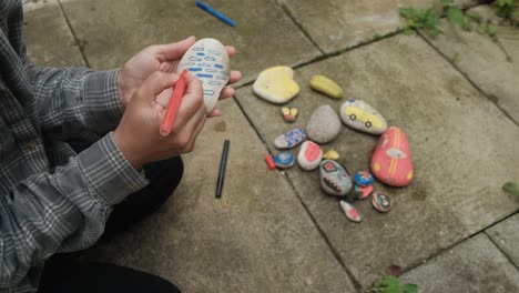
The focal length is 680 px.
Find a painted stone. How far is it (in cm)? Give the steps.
Pixel: (207, 68)
Endpoints: (202, 39), (214, 105)
Size in pixels = √((214 − 202)² + (105 − 39)²) = 67 px
Real size ≈ 12.4 cm
Depth = focal length × real size / size in pixels = 680 × 12.4 / 67 = 125.9 cm
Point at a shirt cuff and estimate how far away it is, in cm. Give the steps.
Pixel: (110, 171)
Endpoints: (89, 148), (130, 193)
Size in pixels = √((130 − 89)² + (193 − 148)²) = 61 px
Real size ≈ 9.7 cm
Depth = focal length × real size / size in pixels = 680 × 9.7 / 61 = 108.1 cm
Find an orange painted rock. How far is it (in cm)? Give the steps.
Pixel: (393, 159)
Endpoints: (390, 127), (394, 185)
Size in pixels = √((394 − 390)² + (185 − 127)²) = 58 px
Real size ≈ 13.5 cm
Depth = focal length × real size / size in pixels = 680 × 13.5 / 58 = 158.3 cm
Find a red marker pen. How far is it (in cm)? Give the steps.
Pixel: (173, 104)
Endpoints: (163, 135), (185, 69)
Size in pixels = √((185 − 163)² + (135 − 69)²) = 70 px
Real size ≈ 10.8 cm
Depth = focal length × real size / size in pixels = 680 × 10.8 / 70 = 104.9 cm
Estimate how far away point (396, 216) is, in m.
1.513
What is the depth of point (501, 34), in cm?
194.0
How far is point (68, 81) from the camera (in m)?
1.286
